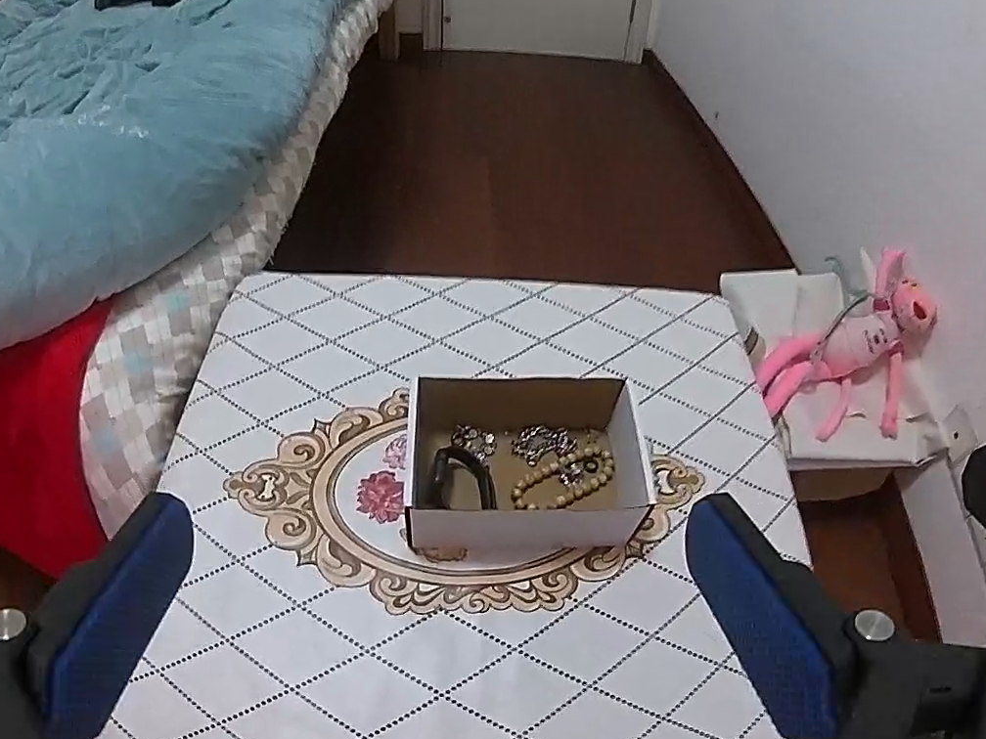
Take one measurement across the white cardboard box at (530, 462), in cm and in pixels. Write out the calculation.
True size ≈ 14.2 cm
Endpoints: (530, 378), (530, 551)
Size in the image = 551 − 378 = 173 px
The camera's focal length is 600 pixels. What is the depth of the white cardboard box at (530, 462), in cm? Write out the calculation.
Depth = focal length × true size ÷ size in the image = 600 × 14.2 ÷ 173 = 49.2 cm
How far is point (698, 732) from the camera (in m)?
0.334
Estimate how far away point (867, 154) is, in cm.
94.1
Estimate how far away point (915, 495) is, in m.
0.788
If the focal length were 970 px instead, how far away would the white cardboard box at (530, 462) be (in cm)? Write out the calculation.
Depth = focal length × true size ÷ size in the image = 970 × 14.2 ÷ 173 = 79.6 cm
